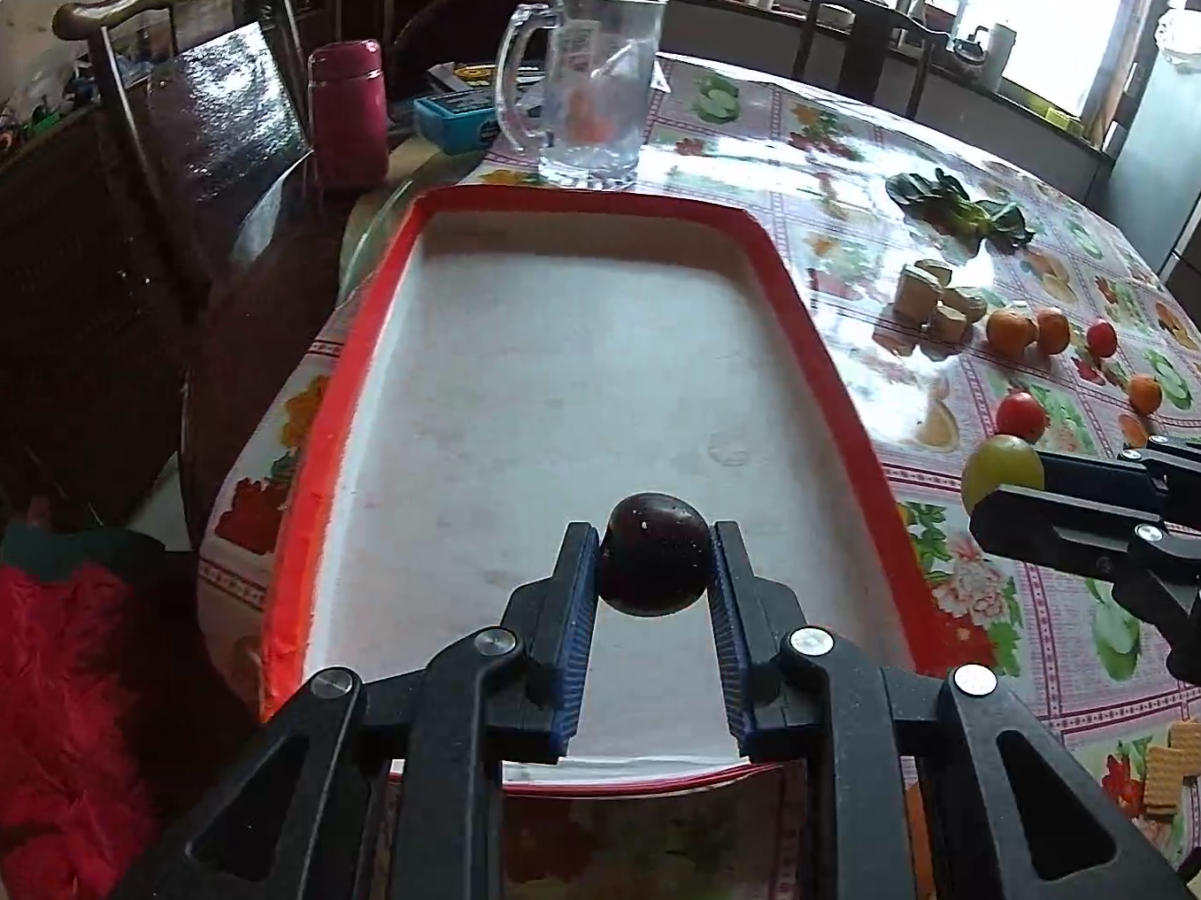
From the camera, how far is the red flask?
a: 0.36 meters b: 0.60 meters c: 0.21 meters
Answer: a
Depth comparison between the red tomato and the dark purple plum: which is farther?
a: the red tomato b: the dark purple plum
Answer: a
Find the depth of the green fruit.
a: 0.45 meters b: 0.12 meters c: 0.23 meters
Answer: b
0.04 meters: is the dark purple plum wider than that?
a: No b: Yes
Answer: a
